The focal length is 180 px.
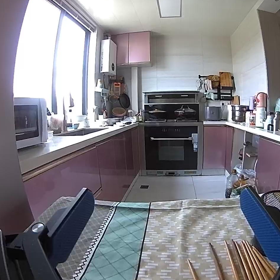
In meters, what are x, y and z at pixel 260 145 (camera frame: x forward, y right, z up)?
(1.277, 0.999, -0.052)

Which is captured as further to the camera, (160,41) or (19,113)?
(160,41)

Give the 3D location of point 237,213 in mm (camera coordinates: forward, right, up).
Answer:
(361, 226, -178)

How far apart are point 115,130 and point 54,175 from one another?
0.94 m

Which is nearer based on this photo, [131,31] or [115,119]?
[115,119]

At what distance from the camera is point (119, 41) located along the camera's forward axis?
2.74 meters

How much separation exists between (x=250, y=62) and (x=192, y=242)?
2.45 metres

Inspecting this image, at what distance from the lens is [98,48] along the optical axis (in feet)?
7.92

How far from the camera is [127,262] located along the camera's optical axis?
0.832 ft

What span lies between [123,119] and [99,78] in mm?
711

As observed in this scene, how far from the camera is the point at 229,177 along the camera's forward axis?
1.72 meters

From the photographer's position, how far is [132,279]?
0.22 metres

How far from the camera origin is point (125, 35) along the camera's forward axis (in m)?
2.70

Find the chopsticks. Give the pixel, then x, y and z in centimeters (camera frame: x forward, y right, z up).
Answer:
(241, 271), at (19.3, 14.8, -20.7)

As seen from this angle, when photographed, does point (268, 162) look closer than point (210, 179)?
Yes

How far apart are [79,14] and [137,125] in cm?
174.5

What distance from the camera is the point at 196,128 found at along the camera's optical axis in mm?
2432

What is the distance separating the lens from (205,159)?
8.180ft
